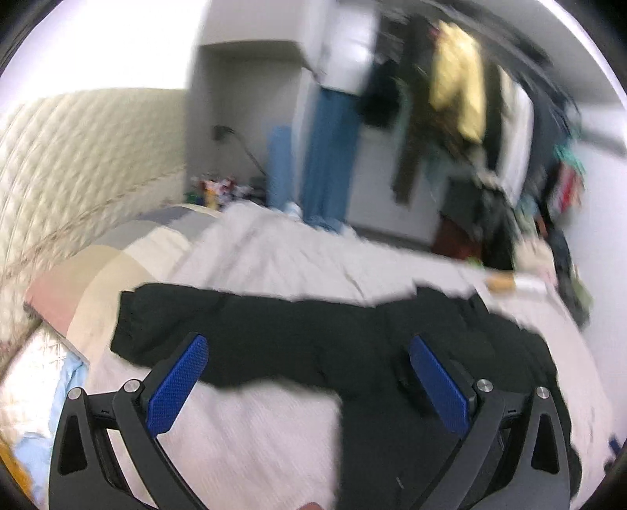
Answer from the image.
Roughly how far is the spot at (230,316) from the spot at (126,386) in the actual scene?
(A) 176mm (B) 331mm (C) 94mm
B
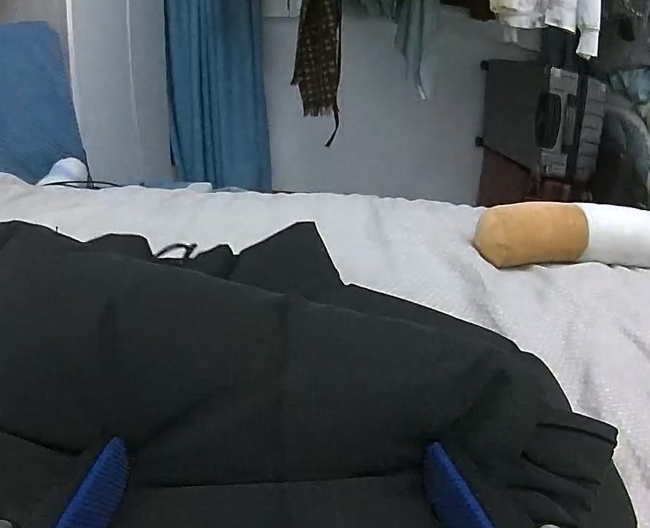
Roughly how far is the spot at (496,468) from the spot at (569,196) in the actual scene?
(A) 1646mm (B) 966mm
A
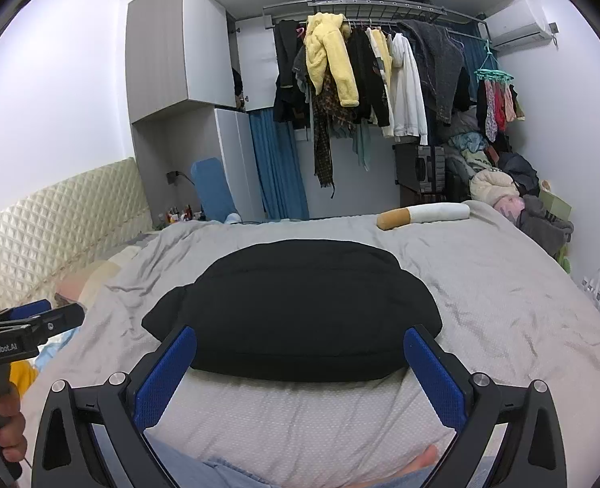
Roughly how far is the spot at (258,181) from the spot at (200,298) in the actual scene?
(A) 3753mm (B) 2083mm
B
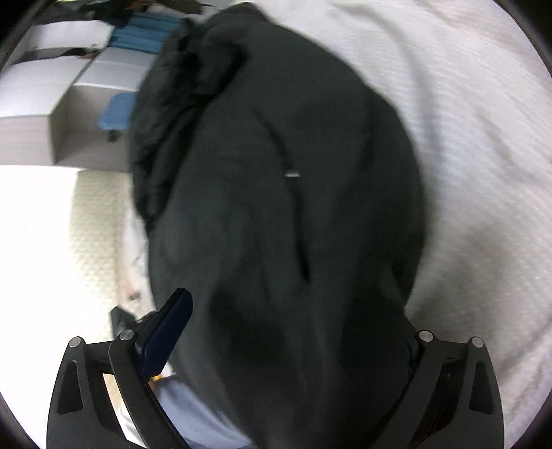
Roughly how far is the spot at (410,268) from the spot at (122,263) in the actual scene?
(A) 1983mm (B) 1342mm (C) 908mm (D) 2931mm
B
